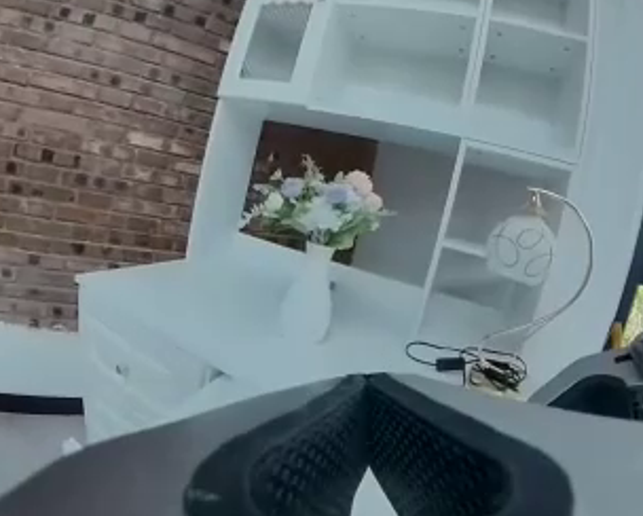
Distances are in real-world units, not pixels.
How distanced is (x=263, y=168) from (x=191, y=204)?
305 millimetres

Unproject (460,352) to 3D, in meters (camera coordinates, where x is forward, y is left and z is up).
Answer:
(0.699, -0.318, -0.227)

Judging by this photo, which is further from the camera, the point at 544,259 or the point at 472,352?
the point at 472,352

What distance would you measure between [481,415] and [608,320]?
1008 mm

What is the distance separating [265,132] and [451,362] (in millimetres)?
997

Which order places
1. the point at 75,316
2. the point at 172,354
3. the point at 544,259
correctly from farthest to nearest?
the point at 75,316 > the point at 172,354 > the point at 544,259

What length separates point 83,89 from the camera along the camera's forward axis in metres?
0.850

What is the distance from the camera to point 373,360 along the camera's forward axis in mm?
627

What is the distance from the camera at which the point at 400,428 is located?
0.089m

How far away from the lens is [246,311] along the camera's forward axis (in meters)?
0.724

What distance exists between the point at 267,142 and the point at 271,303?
66.7 centimetres

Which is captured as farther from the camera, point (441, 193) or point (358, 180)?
point (441, 193)

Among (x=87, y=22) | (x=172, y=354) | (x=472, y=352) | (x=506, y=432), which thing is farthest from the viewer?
(x=87, y=22)

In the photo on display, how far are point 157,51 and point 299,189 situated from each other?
873 millimetres

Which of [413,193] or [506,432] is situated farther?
[413,193]

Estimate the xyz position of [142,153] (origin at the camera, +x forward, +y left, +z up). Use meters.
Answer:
(1.021, 0.634, 0.350)

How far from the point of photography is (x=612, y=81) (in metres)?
0.594

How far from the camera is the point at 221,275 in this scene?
91.0 cm

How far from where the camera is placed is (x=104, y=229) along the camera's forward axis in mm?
1031

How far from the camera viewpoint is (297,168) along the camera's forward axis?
4.226ft

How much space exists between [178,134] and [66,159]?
394 millimetres

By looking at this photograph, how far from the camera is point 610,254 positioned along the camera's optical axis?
672mm

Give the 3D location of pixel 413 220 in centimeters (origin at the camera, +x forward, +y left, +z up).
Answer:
(121.3, -36.1, 14.3)
